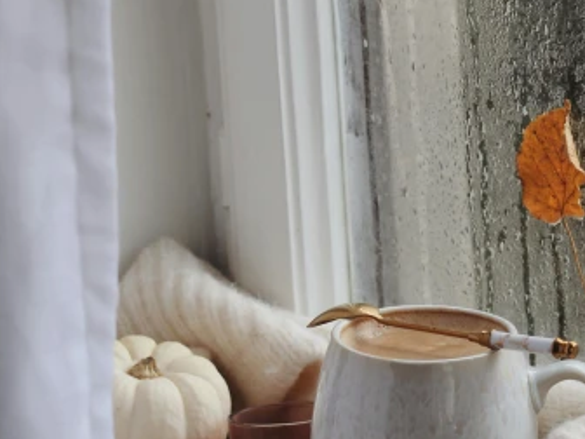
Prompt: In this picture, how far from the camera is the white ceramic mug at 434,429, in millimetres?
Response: Estimated at 898 millimetres.

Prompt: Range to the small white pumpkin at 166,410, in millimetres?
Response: That's 1013 millimetres.

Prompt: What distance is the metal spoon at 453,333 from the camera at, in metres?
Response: It's about 0.933 metres away.

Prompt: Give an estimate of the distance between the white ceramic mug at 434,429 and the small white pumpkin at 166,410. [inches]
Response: 7.0 inches or so.

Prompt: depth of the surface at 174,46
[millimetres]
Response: I'd say 1172 millimetres.

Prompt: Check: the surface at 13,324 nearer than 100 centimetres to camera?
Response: Yes.

